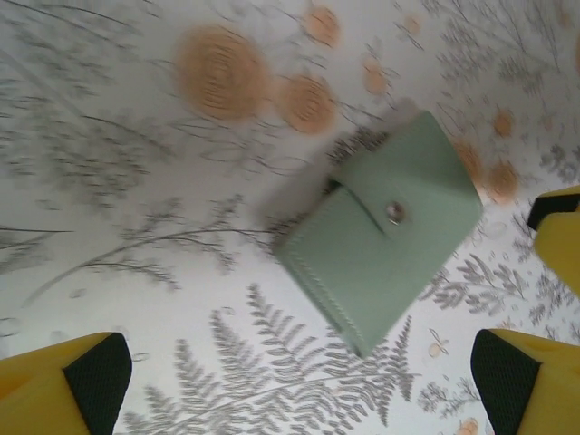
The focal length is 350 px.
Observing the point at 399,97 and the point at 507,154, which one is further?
the point at 507,154

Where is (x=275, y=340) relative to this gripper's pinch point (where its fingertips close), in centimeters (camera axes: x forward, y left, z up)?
(7.0, 1.0, -2.2)

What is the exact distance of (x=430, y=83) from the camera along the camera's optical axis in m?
0.200

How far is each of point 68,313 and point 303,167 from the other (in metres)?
0.112

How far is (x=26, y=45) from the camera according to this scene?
121mm

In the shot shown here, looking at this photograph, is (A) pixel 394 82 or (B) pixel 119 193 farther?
(A) pixel 394 82

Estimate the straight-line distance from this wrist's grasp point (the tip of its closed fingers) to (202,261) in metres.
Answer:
0.070

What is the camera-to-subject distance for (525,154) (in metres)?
0.238

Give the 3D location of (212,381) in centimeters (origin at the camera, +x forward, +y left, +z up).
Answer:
(15.2, 3.5, -7.1)

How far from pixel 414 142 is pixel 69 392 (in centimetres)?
16.2

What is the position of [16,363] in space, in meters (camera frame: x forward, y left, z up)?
(0.073, 0.058, -0.030)

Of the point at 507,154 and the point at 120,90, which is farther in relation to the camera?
the point at 507,154

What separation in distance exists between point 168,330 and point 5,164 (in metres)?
0.083

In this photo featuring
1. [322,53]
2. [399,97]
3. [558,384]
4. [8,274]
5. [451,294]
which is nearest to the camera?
[558,384]

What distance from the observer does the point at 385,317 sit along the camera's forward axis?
0.171 metres

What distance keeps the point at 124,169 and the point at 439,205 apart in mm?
145

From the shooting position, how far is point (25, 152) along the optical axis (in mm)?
122

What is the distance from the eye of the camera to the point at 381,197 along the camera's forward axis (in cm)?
16.0

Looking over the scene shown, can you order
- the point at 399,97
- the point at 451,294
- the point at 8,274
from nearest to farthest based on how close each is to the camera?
the point at 8,274, the point at 399,97, the point at 451,294

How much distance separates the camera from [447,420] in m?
0.214

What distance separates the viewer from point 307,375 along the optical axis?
17.2 centimetres

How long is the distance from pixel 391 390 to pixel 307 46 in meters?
0.185

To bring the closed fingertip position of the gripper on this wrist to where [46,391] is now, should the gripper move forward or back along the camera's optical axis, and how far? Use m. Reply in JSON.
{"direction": "back", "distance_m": 0.029}

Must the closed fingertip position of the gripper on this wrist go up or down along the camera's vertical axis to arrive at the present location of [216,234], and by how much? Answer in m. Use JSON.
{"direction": "up", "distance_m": 0.027}

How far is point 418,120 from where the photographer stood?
174 mm

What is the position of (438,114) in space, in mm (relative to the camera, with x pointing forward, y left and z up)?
(202, -84, 60)
